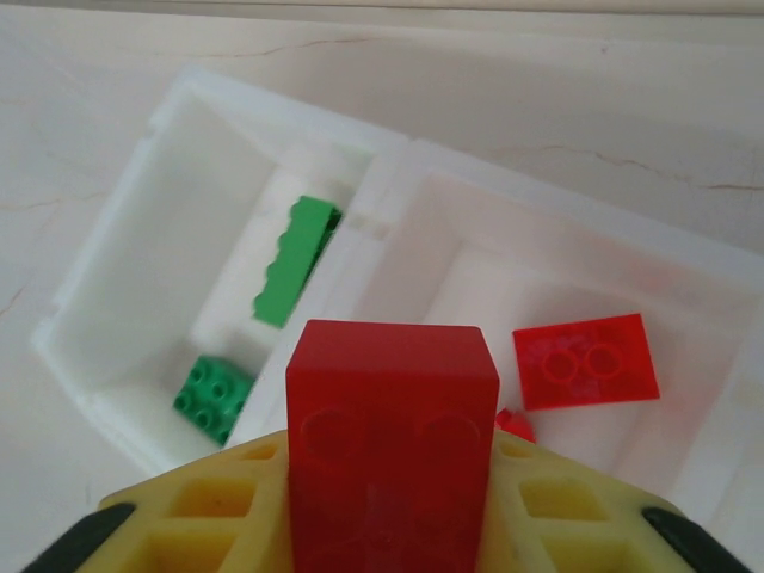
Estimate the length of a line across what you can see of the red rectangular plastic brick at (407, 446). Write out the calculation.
True span ≈ 3.1 cm
Opposite edges: (289, 446), (490, 446)
Apparent span = 490 - 289 = 201 px
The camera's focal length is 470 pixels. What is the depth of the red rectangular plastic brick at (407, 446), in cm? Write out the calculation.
Distance = focal length · true span / apparent span = 470 · 3.1 / 201 = 7.2 cm
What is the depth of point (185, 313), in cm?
25.9
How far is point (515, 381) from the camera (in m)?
0.205
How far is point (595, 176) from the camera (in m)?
0.217
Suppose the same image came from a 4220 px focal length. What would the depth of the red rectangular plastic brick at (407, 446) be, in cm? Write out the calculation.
Distance = focal length · true span / apparent span = 4220 · 3.1 / 201 = 65.1 cm
